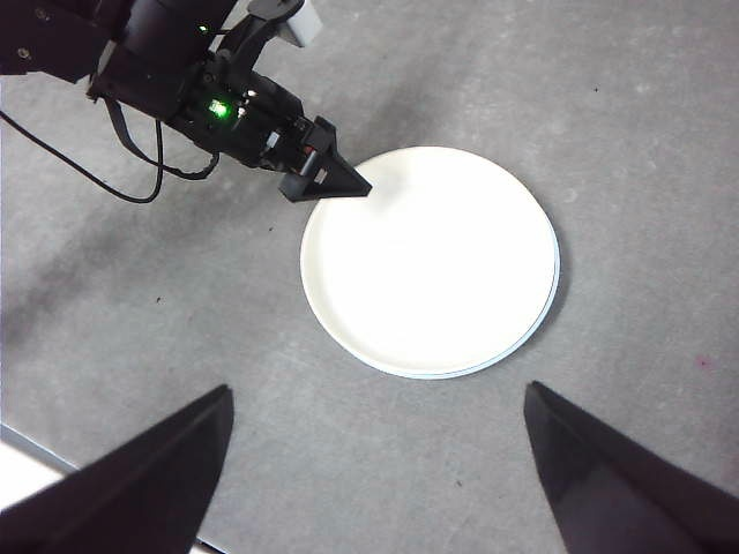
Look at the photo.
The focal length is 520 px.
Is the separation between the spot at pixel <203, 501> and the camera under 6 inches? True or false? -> true
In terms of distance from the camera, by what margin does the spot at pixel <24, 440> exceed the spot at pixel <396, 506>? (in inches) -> 3.1 inches
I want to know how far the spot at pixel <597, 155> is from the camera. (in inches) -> 18.5 inches
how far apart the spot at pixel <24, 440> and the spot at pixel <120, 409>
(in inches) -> 3.5 inches
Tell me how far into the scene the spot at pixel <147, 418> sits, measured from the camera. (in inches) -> 17.0 inches
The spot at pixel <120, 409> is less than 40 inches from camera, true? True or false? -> true
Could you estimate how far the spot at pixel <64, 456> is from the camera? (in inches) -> 17.0 inches
